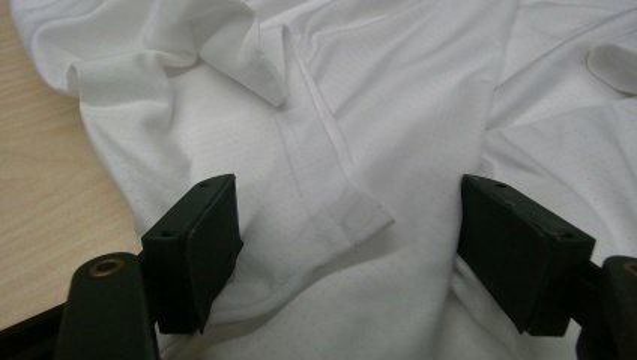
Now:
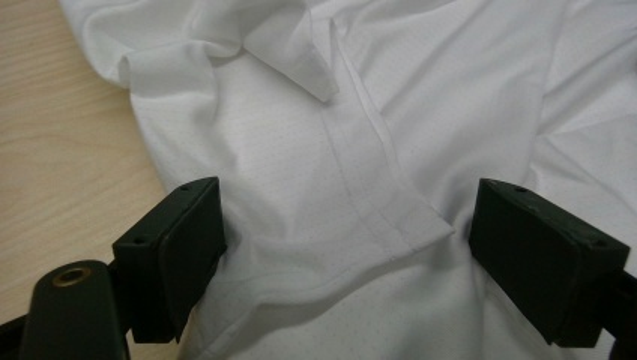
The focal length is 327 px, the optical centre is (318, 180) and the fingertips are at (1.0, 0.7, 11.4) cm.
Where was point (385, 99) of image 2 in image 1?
[339, 101]
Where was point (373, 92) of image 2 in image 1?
[328, 94]
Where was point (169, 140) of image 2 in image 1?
[118, 147]
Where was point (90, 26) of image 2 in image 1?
[40, 37]
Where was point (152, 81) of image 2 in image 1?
[102, 90]
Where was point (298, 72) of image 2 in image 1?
[250, 78]
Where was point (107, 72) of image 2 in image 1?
[56, 83]
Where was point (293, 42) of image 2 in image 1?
[244, 49]
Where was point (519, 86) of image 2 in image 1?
[471, 83]
